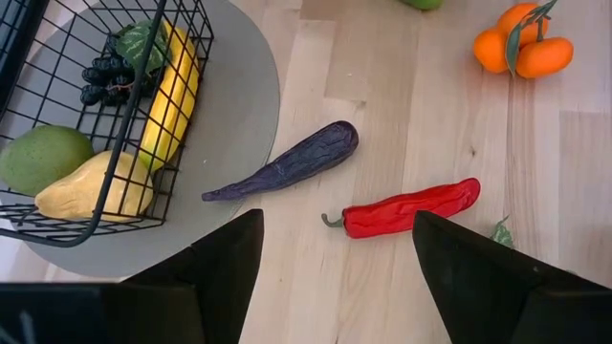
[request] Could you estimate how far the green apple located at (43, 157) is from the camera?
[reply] About 302 millimetres from the camera.
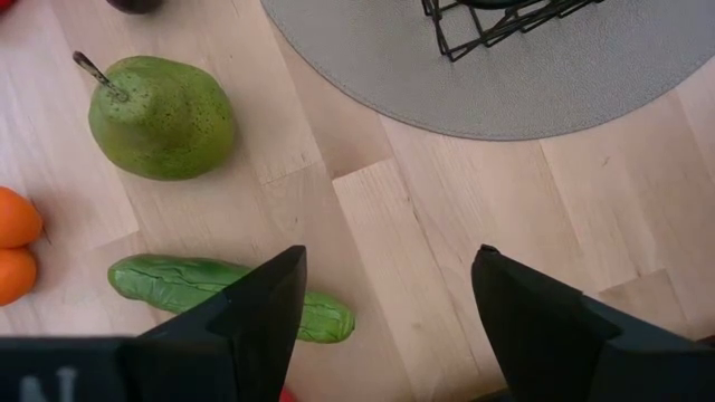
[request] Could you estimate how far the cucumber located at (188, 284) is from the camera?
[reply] About 215 millimetres from the camera.
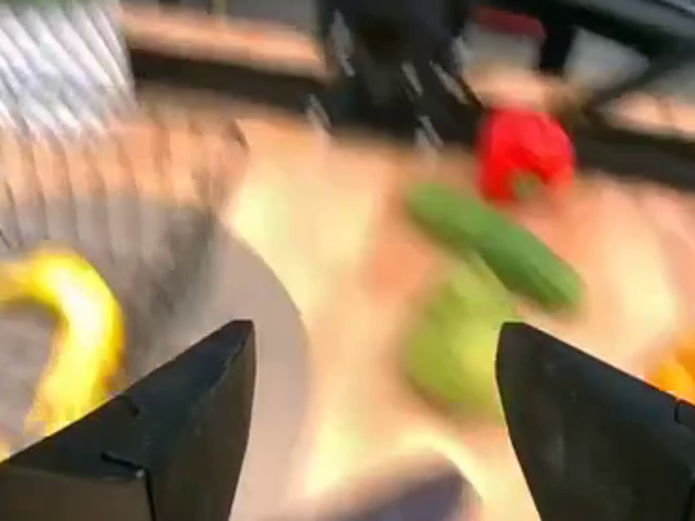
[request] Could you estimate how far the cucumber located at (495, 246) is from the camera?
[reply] About 456 millimetres from the camera.
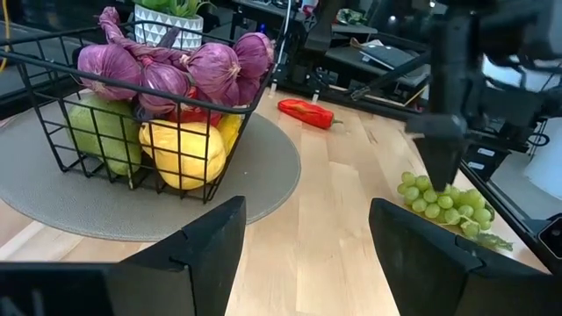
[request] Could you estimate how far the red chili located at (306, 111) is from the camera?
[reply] About 587 millimetres from the camera.
